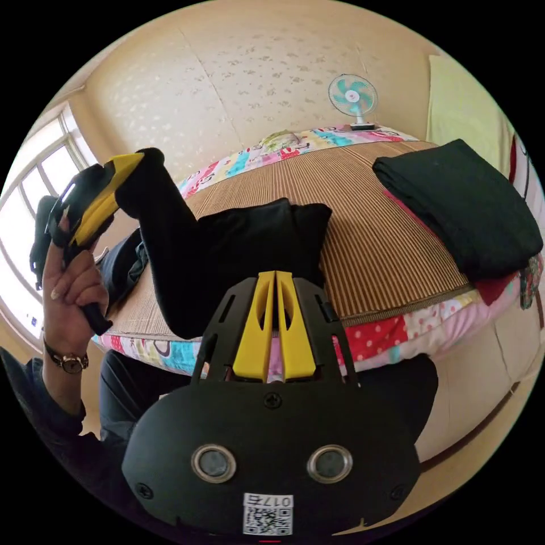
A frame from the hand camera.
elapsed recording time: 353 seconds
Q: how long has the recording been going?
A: it's been going for 353 seconds.
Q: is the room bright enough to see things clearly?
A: yes, it's well lit
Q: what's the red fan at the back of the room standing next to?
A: the fan isn't red, its blades are teal
Q: Determine whether the spot at x=385, y=258 is positioned farther from the camera than the spot at x=335, y=225. Return JSON.
A: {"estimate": false}
Q: Is the spot at x=385, y=279 or the spot at x=282, y=139 the nearer one? Return JSON.
A: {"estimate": "spot at x=385, y=279"}
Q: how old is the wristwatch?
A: can't tell from a photo
Q: What's the spatial distance between the bed at x=386, y=267 and the spot at x=385, y=279 (mm)? Return JSON.
A: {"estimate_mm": 24}
Q: Please tell me the depth of the bed at x=386, y=267 as seen from the camera. Measure in mm. Return JSON.
A: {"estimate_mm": 222}
